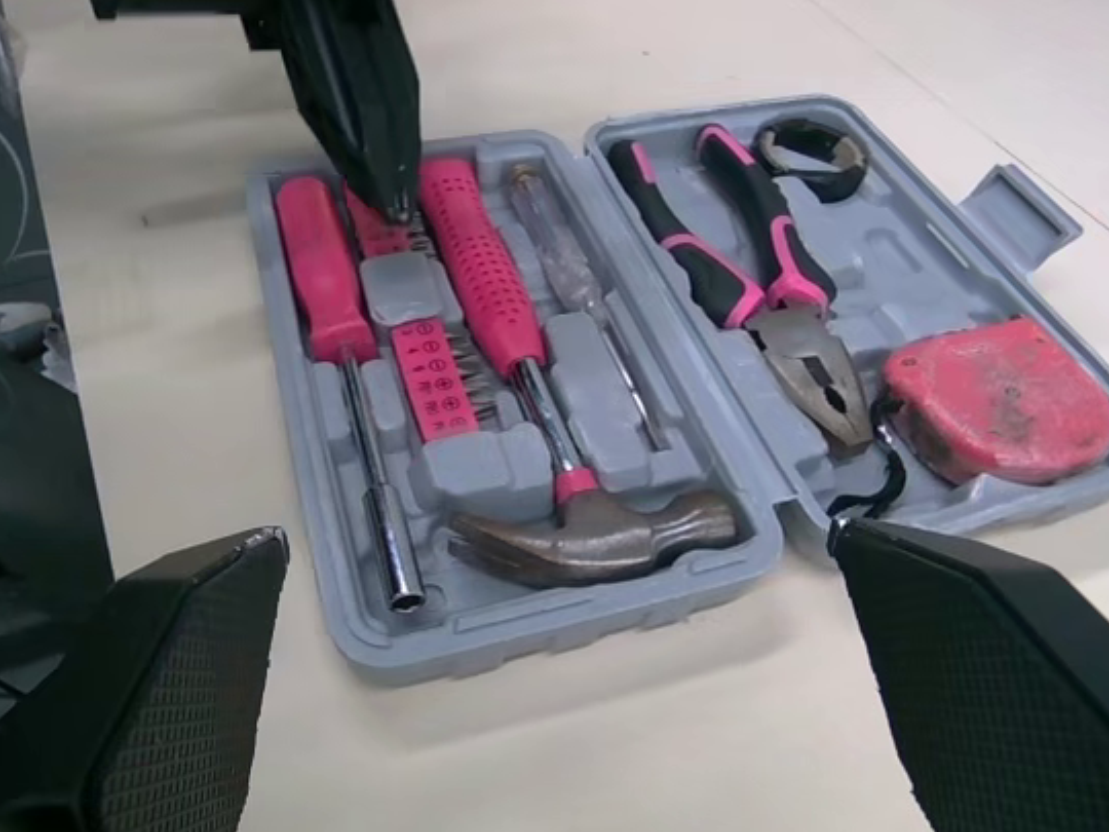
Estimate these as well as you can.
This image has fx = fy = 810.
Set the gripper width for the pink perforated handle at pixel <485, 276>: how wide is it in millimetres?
21 mm
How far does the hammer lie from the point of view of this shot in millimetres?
211 mm
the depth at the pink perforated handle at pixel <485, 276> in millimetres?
265 mm
